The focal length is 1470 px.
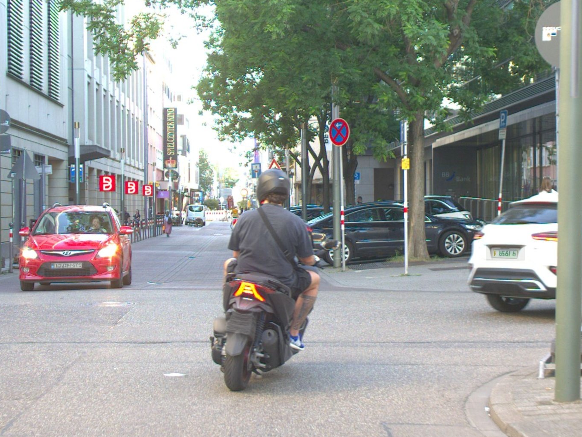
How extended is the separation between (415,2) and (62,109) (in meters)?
30.6

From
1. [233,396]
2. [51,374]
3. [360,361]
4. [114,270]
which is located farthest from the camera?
[114,270]

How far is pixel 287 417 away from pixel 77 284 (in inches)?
591

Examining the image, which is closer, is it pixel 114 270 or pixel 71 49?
pixel 114 270

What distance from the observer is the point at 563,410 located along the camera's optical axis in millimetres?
10250

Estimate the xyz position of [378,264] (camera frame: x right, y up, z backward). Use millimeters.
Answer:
(1949, -1014, -32853)

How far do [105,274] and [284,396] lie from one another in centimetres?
1410

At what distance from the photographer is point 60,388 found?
11.5 m

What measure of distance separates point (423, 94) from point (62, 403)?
2084 cm

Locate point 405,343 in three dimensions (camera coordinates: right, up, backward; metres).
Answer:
(1.17, -1.26, -15.02)

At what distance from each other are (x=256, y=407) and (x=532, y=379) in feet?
8.62

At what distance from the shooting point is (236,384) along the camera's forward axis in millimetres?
10785

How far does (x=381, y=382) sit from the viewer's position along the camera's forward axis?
12.1 meters

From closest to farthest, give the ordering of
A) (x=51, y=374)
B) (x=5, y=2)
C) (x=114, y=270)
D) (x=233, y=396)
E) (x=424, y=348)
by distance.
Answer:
(x=233, y=396)
(x=51, y=374)
(x=424, y=348)
(x=114, y=270)
(x=5, y=2)

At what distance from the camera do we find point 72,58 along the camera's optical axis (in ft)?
197

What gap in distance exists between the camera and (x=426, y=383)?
476 inches

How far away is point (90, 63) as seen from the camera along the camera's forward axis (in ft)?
227

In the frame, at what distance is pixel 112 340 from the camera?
50.6 ft

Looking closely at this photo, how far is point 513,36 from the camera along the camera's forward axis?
3199cm

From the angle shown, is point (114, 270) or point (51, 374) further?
point (114, 270)

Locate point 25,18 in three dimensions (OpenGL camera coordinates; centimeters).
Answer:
(-852, 637, -4704)

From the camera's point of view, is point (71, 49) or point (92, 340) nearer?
point (92, 340)

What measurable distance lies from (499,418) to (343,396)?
1331mm
